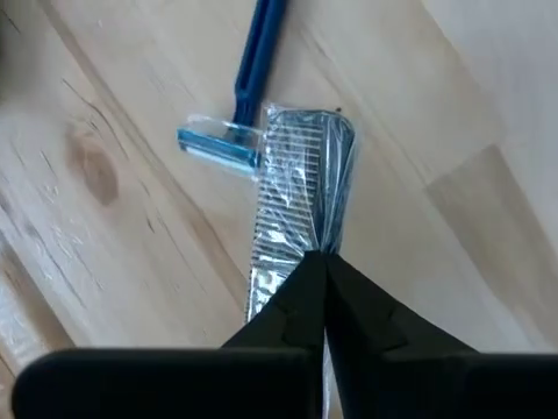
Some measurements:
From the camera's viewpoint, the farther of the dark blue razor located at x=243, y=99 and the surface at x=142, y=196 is the surface at x=142, y=196.
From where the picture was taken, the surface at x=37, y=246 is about nineteen centimetres away.
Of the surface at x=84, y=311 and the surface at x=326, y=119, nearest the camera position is the surface at x=326, y=119.
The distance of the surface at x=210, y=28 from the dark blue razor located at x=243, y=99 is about three centimetres.
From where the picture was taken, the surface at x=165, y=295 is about seventeen centimetres away.
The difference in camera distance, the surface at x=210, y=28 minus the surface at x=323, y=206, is three centimetres.
